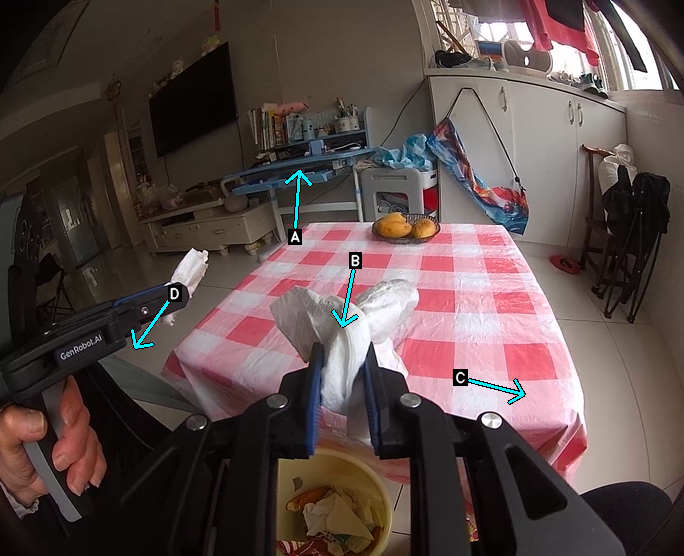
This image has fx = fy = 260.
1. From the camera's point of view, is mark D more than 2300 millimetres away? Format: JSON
{"answer": false}
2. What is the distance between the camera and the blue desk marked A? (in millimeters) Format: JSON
{"answer_mm": 1176}
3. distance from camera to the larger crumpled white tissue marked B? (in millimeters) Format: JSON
{"answer_mm": 107}
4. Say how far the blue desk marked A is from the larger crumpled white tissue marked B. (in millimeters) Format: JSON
{"answer_mm": 1230}
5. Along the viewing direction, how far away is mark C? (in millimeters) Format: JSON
{"answer_mm": 181}
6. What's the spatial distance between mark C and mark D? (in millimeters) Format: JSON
{"answer_mm": 1515}
